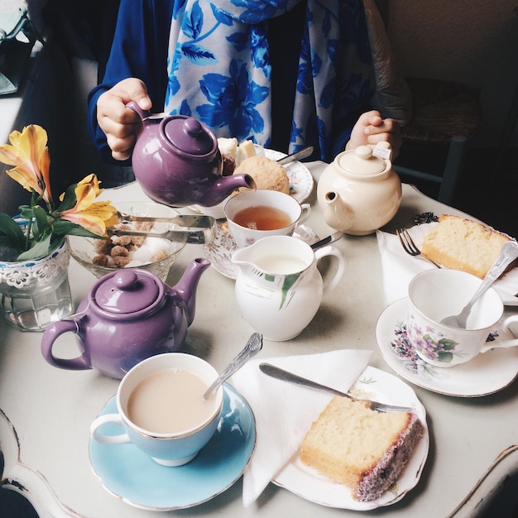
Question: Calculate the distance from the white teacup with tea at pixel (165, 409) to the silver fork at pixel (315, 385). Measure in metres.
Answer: roughly 0.147 metres

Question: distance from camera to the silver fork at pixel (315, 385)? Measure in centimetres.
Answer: Maybe 75.0 centimetres.

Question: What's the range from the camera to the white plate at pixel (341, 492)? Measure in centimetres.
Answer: It's about 67.8 centimetres away.

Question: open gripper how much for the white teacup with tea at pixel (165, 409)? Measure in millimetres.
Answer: Looks like 109 millimetres.

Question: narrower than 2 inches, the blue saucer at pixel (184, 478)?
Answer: No.

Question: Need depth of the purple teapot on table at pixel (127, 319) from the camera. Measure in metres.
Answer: Somewhere near 0.731 metres.

